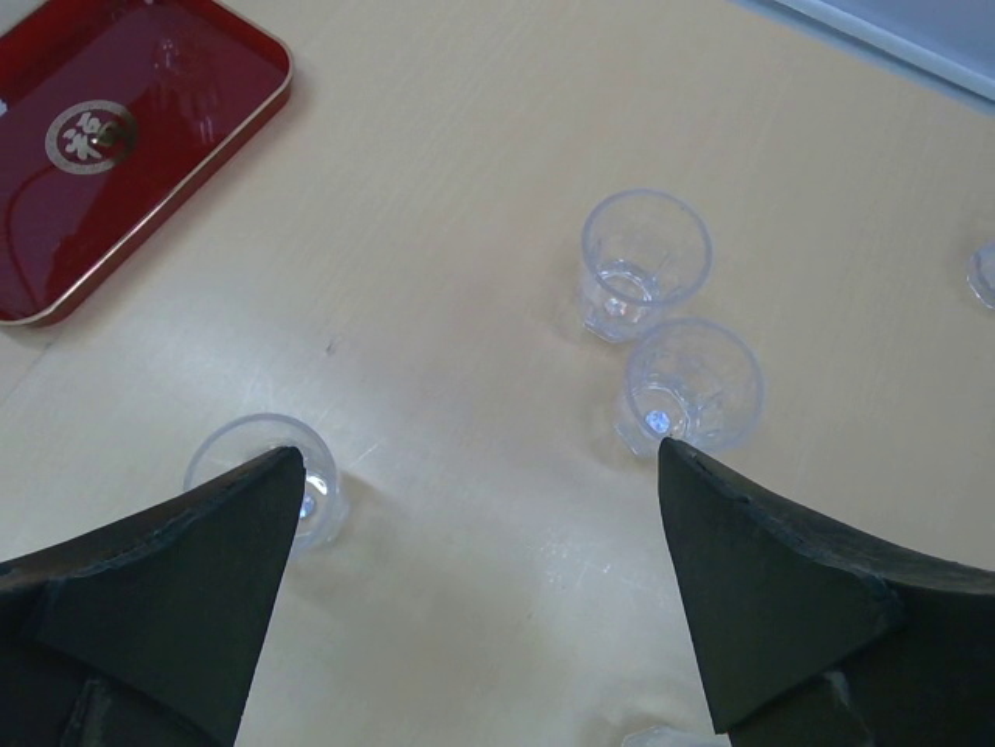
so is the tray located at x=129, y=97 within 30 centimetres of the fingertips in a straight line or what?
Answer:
nope
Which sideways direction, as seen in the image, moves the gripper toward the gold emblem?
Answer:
left
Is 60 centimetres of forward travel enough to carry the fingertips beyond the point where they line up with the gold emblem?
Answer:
yep
